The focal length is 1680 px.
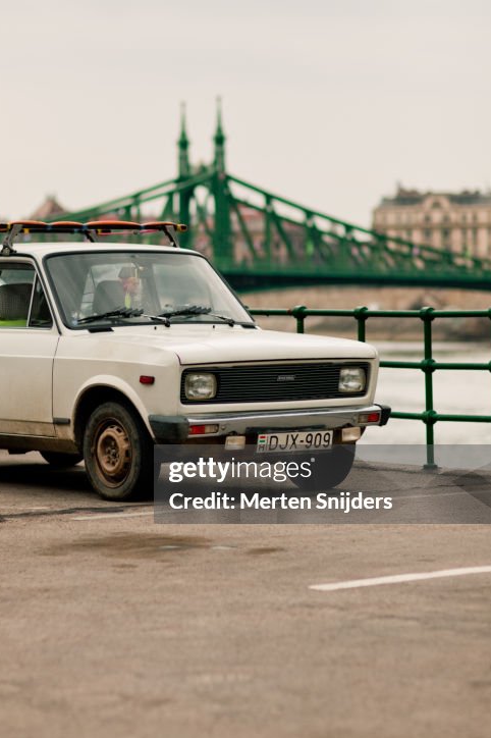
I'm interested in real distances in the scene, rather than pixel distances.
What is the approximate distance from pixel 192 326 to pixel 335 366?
0.89m

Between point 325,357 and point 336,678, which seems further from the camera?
point 325,357

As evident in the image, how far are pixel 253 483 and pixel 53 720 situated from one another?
18.7ft

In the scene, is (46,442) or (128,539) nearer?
(128,539)

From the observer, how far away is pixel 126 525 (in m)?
8.22

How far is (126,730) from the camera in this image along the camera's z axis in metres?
4.28

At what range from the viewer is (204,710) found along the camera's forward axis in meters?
4.47

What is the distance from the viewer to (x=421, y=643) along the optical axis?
17.4ft

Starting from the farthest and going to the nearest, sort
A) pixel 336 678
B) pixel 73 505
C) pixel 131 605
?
pixel 73 505, pixel 131 605, pixel 336 678

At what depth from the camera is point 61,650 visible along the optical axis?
17.2ft

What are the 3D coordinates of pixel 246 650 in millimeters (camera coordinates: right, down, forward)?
(1, 865, 5210)

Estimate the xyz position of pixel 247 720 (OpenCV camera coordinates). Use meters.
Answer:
(0.00, 0.90, 4.37)

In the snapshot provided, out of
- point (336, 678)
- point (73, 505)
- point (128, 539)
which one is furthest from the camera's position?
point (73, 505)

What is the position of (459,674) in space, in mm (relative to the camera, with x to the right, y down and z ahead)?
(617, 877, 4885)

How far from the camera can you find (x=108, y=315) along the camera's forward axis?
9869 millimetres

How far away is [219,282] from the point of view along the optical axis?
10666mm

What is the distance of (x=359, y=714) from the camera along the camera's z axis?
4.42 metres

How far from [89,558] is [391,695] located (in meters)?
2.75

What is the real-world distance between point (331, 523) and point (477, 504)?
1.20 metres

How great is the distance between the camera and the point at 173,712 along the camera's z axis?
14.6 ft

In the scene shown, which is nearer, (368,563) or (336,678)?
(336,678)

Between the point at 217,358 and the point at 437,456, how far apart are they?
369cm

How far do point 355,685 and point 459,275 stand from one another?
71879mm
